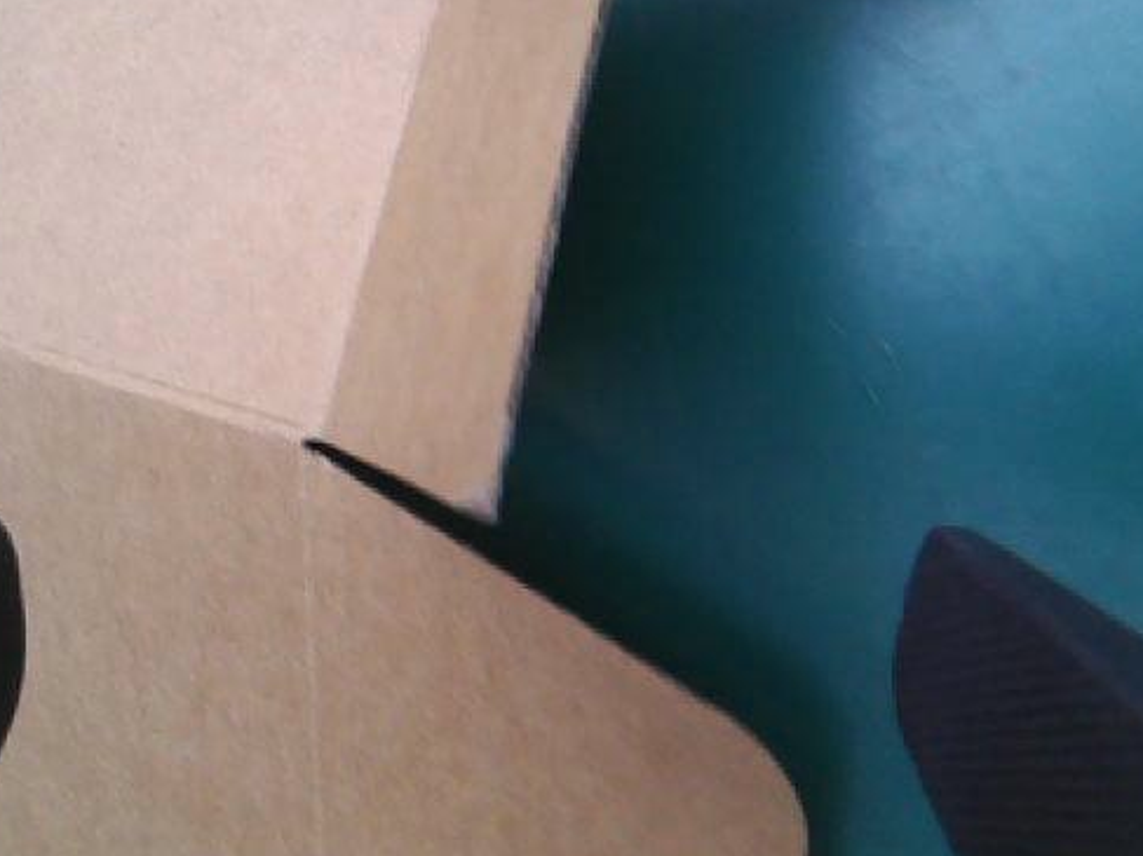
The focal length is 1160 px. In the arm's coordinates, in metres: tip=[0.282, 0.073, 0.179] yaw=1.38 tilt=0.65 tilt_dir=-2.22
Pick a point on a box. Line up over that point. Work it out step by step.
Box: at (132, 177)
Going straight down, the gripper lands at: (774, 446)
Offset right in the image ≈ -0.144 m
Offset up in the image ≈ 0.045 m
Image right, in the arm's axes = (cos(yaw), sin(yaw)) = (cos(1.38), sin(1.38)) = (0.190, 0.982)
Image up, in the arm's axes = (-sin(yaw), cos(yaw)) = (-0.982, 0.190)
Move = offset right × image right + offset up × image up = -0.144 × (0.190, 0.982) + 0.045 × (-0.982, 0.190) = (-0.072, -0.133) m
New position = tip + move = (0.282, 0.073) + (-0.072, -0.133) = (0.210, -0.060) m
Distance to move = √((-0.072)² + (-0.133)²) = 0.151 m
Lined up to begin with (within 0.02 m)? 0.151 ≥ 0.02, so no
